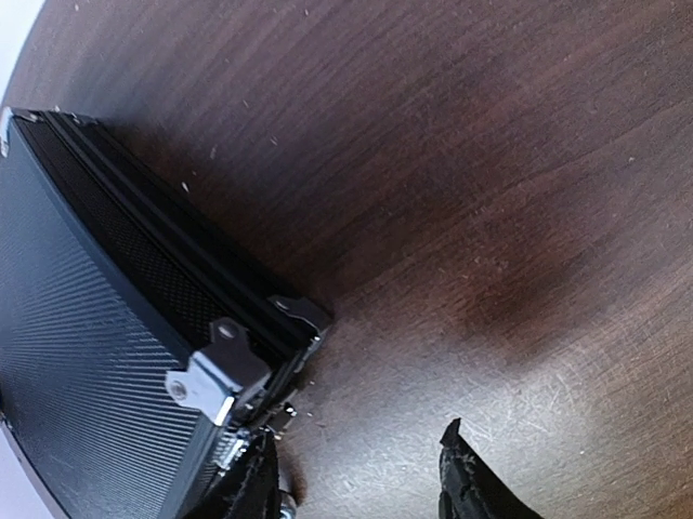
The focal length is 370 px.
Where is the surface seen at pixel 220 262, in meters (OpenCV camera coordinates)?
(-0.049, 0.002, 0.132)

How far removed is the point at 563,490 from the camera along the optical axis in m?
0.116

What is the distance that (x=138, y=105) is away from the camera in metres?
0.167

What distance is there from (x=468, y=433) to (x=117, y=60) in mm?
272

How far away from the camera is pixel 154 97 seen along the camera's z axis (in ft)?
0.529

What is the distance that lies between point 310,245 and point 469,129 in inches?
2.85

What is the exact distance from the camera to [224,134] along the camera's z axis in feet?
0.485

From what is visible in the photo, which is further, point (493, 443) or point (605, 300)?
point (493, 443)

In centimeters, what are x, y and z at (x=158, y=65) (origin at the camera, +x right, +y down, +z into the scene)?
(-10.3, -10.2, 15.8)

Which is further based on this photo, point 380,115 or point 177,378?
point 380,115

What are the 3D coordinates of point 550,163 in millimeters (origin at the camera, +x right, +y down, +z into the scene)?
(65, -31, 106)

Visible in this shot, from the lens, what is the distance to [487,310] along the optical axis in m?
0.120

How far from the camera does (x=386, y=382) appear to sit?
137 millimetres

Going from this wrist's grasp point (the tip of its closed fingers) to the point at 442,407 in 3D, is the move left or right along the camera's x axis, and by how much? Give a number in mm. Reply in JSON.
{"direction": "right", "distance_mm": 33}

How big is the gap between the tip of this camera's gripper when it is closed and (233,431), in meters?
0.041

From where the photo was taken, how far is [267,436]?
88mm

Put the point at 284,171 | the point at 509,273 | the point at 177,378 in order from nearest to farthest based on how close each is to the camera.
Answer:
the point at 177,378 → the point at 509,273 → the point at 284,171

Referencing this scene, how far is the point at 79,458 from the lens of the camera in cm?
13.8

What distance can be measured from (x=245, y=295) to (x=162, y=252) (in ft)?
0.109

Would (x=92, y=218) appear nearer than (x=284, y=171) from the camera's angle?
Yes

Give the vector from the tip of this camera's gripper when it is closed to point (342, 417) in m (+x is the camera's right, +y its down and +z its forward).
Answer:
(-0.006, 0.014, 0.055)

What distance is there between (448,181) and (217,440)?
11.1 cm

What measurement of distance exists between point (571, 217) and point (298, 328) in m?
0.100

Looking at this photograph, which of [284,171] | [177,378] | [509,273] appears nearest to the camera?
[177,378]

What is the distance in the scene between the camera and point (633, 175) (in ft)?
0.314

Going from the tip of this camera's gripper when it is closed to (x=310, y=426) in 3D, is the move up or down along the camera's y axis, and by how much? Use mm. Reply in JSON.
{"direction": "down", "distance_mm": 22}

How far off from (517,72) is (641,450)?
0.507 ft
